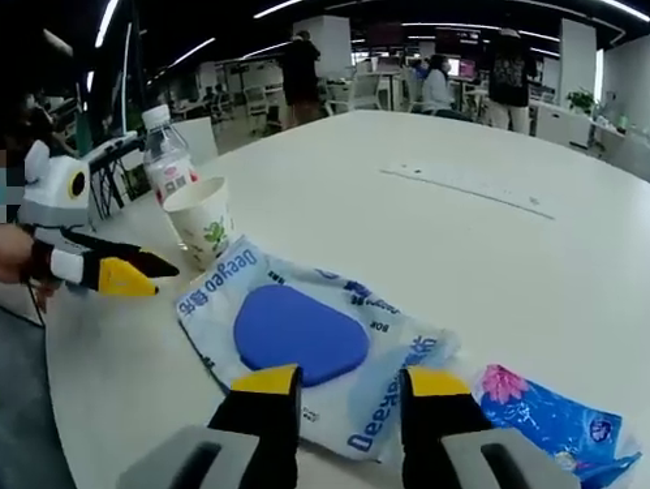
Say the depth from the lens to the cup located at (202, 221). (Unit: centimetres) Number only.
24.0

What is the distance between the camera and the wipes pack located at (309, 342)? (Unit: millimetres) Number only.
180

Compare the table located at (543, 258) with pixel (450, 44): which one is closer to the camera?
table located at (543, 258)

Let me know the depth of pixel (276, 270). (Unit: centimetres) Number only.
25.0

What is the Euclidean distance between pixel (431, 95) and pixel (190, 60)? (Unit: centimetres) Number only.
461.6

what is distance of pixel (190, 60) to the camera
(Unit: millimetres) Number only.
4052

